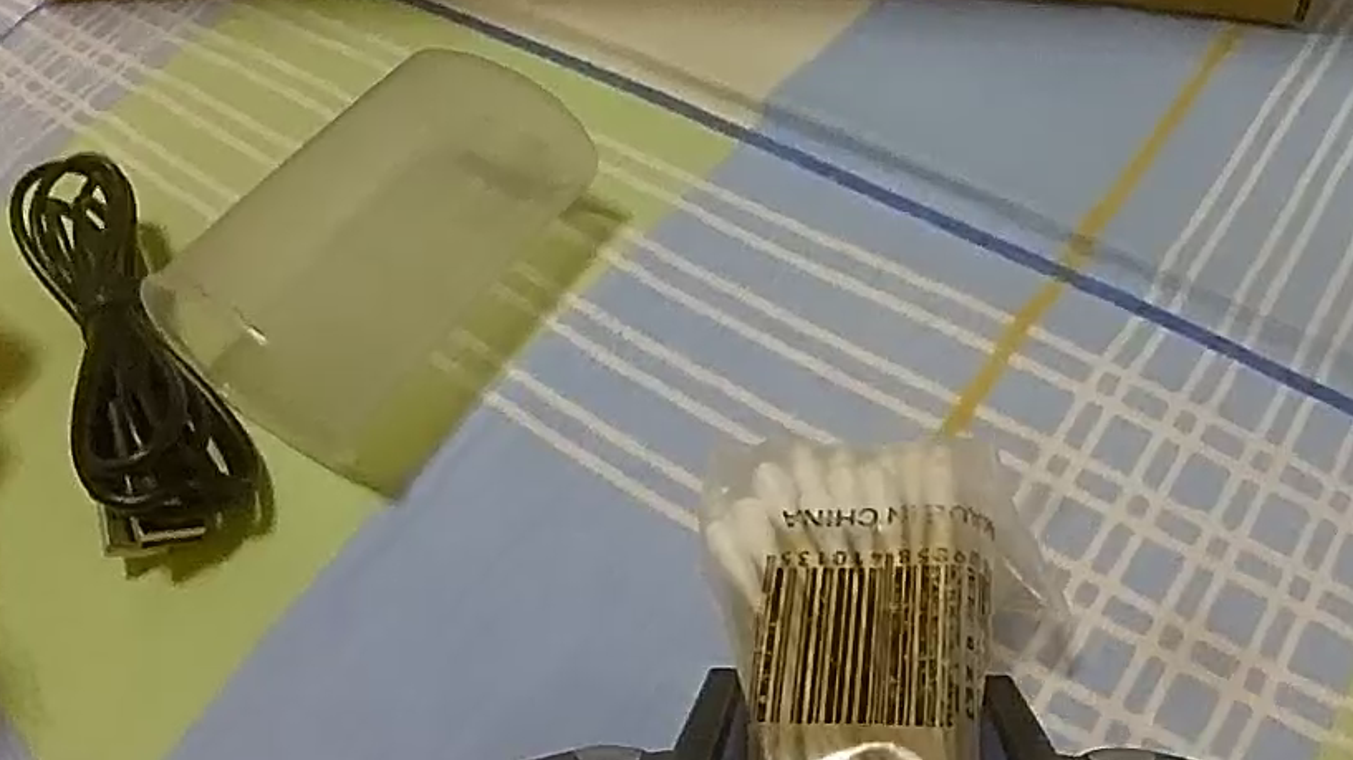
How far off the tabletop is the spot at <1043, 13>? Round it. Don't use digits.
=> zero centimetres
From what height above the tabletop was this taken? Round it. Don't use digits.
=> sixteen centimetres
